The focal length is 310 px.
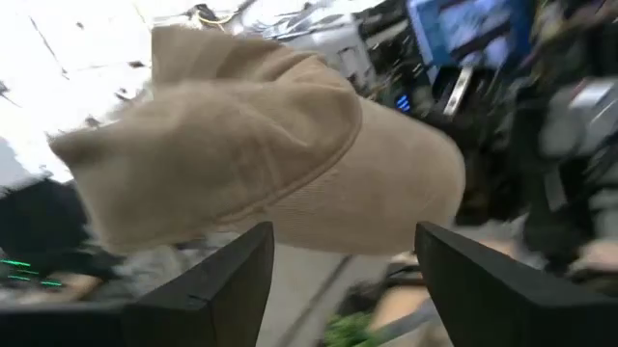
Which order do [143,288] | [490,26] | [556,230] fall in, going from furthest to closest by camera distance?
[143,288], [490,26], [556,230]

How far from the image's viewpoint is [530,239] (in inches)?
23.48

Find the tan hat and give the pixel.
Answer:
(262, 164)

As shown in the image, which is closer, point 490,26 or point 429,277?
point 429,277

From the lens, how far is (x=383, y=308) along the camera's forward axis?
0.760 metres

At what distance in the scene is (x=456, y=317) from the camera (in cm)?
8.1

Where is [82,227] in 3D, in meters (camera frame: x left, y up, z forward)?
(1.917, -0.430, 2.589)

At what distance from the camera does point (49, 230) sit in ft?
8.145

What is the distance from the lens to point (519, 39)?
1251mm

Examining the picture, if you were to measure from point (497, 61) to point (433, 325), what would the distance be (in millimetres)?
1102

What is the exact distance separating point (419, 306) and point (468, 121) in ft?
1.796

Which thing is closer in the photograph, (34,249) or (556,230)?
(556,230)

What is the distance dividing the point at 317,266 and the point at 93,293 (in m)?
1.692

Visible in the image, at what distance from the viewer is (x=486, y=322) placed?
0.069 meters

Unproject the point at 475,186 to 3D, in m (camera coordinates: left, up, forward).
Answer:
(-0.160, -0.010, 0.303)

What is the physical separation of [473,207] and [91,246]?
311.7 centimetres

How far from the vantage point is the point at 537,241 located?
1.935 feet

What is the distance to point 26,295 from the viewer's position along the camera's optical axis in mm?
2271
